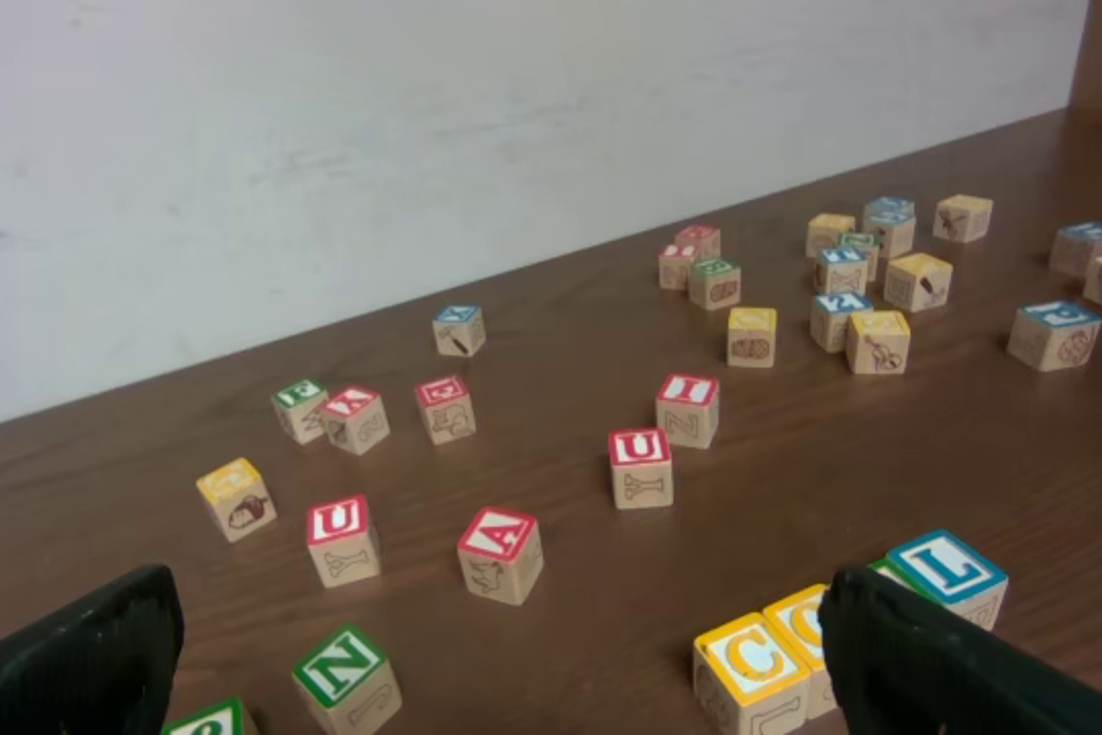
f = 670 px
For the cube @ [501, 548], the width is 4.1 cm.
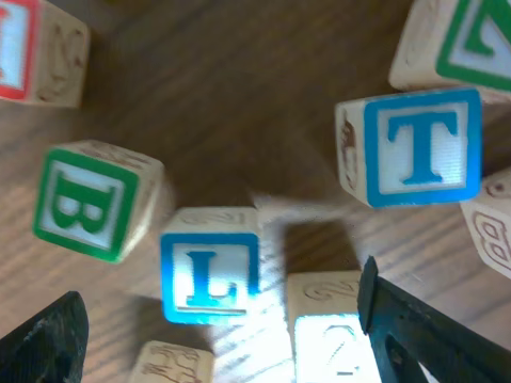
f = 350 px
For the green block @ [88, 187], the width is 2.9 cm.
